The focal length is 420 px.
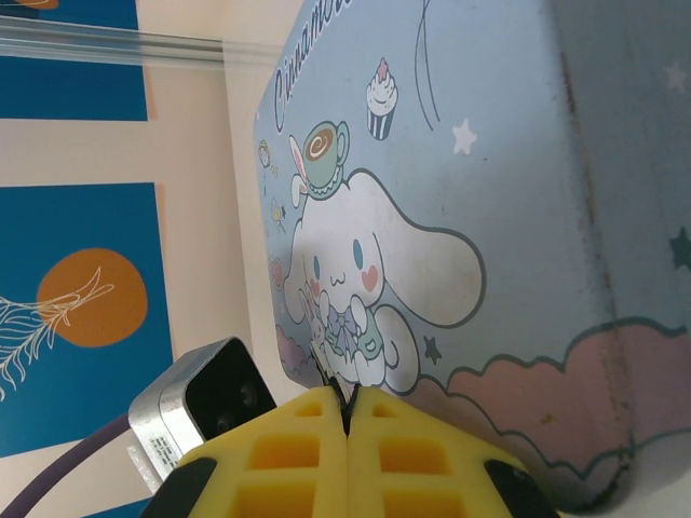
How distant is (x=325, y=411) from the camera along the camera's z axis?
7.9 centimetres

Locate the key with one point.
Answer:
[346, 389]

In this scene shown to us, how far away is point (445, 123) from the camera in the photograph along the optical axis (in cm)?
7.6

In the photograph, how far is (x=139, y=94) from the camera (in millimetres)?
732

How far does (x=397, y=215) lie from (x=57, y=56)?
0.825 meters

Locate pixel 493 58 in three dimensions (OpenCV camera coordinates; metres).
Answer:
(0.024, -0.031, 0.066)

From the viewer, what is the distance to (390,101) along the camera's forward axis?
9.3 cm

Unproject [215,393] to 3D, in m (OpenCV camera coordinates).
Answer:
(-0.043, 0.046, 0.144)

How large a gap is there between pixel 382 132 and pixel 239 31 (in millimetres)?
575

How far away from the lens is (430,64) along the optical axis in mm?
80

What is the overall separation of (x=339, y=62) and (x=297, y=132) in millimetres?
38

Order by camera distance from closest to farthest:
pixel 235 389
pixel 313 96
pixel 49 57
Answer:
pixel 313 96, pixel 235 389, pixel 49 57

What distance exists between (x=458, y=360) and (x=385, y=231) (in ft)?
0.114

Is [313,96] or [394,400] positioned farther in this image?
[313,96]

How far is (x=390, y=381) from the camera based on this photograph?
105 mm

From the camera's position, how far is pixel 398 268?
96 mm

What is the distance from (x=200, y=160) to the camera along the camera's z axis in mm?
766

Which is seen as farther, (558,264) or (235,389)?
(235,389)
